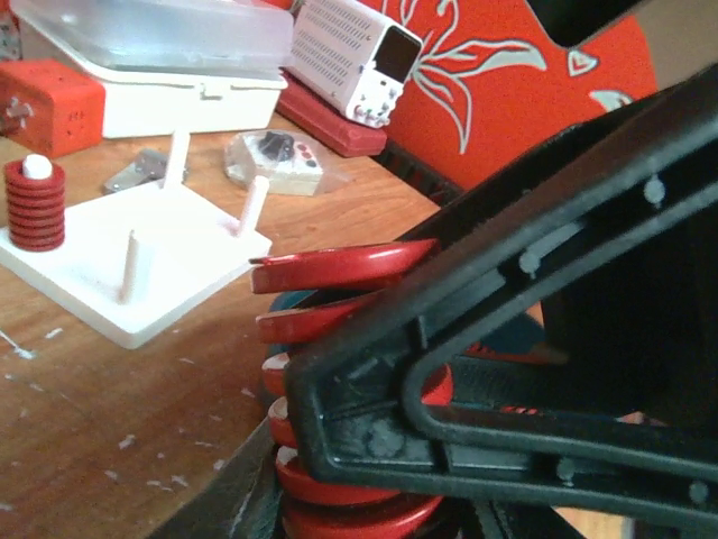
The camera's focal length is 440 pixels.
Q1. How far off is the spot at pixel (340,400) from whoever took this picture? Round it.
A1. 5 centimeters

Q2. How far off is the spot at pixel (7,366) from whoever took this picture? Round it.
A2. 23 centimeters

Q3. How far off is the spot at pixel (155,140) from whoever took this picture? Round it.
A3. 47 centimeters

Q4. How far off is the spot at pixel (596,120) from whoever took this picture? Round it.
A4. 9 centimeters

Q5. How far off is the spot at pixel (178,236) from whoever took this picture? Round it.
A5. 35 centimeters

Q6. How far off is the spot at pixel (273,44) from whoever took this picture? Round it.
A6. 53 centimeters

